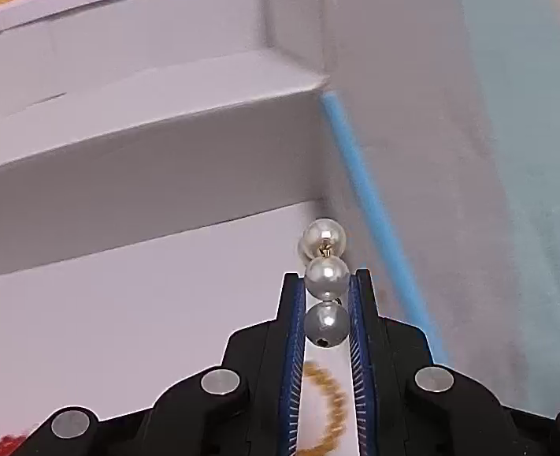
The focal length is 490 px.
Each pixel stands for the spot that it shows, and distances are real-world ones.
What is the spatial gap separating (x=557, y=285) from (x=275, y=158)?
0.23 metres

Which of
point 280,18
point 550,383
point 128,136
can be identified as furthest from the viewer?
point 280,18

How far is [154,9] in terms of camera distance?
1.432ft

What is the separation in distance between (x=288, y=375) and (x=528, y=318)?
0.29 metres

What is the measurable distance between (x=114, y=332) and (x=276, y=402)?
28.8 centimetres

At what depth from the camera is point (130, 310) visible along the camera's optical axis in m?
0.34

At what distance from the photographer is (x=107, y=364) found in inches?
12.69

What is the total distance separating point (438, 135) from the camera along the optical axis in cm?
39.8

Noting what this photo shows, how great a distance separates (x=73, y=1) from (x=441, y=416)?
19.16 inches

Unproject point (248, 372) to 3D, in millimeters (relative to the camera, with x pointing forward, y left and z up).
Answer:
(84, 6, -26)

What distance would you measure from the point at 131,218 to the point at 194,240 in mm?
52

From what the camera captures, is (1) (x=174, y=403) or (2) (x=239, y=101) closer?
(1) (x=174, y=403)

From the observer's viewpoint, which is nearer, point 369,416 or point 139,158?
point 369,416

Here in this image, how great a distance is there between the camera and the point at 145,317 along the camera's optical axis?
13.28 inches

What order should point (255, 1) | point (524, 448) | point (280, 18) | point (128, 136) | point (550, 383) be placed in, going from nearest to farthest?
1. point (524, 448)
2. point (128, 136)
3. point (550, 383)
4. point (280, 18)
5. point (255, 1)

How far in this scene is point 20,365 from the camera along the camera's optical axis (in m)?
0.32

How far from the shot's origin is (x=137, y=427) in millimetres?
73

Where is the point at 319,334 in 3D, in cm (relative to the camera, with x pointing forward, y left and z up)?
(11.7, -0.9, -2.6)

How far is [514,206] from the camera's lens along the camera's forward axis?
0.36m

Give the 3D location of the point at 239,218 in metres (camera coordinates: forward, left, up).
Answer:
(0.370, 0.031, 0.007)

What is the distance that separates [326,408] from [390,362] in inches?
9.28

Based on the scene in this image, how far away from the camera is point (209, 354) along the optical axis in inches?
12.69
